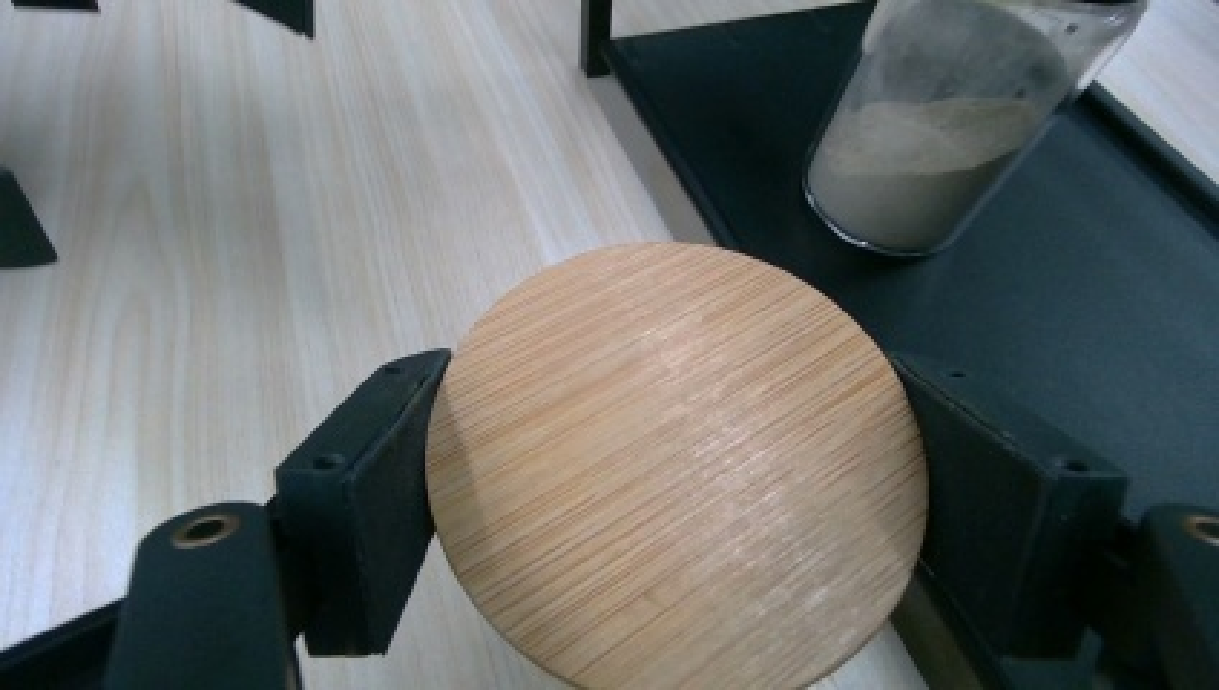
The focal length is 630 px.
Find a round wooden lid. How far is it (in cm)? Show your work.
Location: (679, 472)
Opposite edges: (429, 465), (924, 465)
Apparent size = 924 - 429 = 495 px
Real size: about 7.0 cm
Distance from the camera = focal length * real size / apparent size = 630 * 7.0 / 495 = 8.9 cm
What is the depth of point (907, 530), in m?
0.085
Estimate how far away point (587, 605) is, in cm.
7.8
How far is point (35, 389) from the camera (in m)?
0.239
